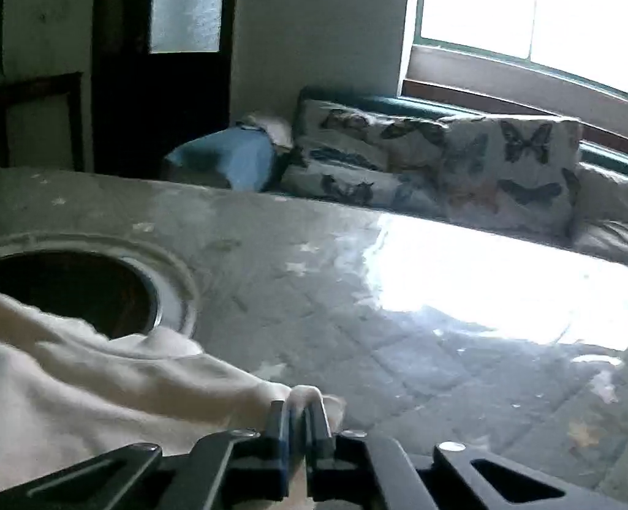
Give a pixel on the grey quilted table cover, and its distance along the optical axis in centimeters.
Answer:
[418, 368], 27.7 centimeters

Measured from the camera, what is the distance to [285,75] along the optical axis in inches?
79.73

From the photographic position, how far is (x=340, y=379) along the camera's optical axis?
0.261m

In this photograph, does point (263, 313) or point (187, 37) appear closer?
point (263, 313)

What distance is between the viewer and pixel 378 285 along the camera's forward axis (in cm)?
37.6

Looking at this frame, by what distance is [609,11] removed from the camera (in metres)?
2.063

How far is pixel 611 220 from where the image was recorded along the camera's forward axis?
5.052 feet

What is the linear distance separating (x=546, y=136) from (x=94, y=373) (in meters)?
1.810

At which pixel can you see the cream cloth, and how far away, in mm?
[49,406], 165 mm

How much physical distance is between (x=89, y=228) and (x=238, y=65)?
72.88 inches

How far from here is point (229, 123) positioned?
7.113 ft

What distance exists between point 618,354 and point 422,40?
2582 mm

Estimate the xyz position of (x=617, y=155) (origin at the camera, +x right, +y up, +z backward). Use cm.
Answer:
(138.5, 49.3, -171.1)

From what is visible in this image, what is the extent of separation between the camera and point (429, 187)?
1687 mm

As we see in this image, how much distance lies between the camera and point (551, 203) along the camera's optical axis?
1.606m

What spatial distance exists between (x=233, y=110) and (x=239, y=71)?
0.656 feet

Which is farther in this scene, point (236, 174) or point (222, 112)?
point (222, 112)

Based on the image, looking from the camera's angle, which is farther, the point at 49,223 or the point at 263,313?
the point at 49,223

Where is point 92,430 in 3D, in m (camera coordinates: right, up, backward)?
(-0.084, -0.065, -0.148)
